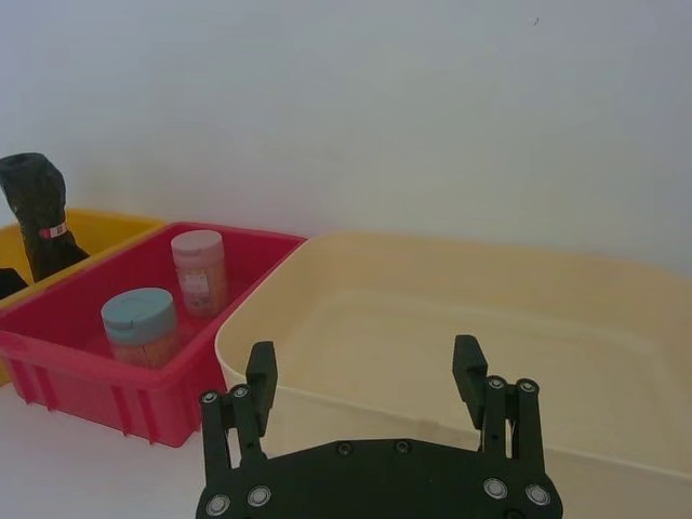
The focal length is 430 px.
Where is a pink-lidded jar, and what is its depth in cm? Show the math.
Pixel: (197, 271)
Edges: (177, 278), (225, 269)
Size in pixels = √((225 − 177)² + (278 − 269)²) = 49 px
Physical size ≈ 4.8 cm
Distance from the camera = focal length × physical size / size in pixels = 430 × 4.8 / 49 = 42.1 cm
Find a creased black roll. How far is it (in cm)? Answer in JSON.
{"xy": [35, 207], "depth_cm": 41.1}
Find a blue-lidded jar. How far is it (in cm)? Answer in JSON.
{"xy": [138, 325], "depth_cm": 30.1}
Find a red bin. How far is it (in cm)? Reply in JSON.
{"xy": [76, 373], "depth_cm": 27.9}
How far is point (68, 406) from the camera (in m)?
0.321
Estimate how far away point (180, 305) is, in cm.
46.5
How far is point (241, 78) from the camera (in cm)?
44.1
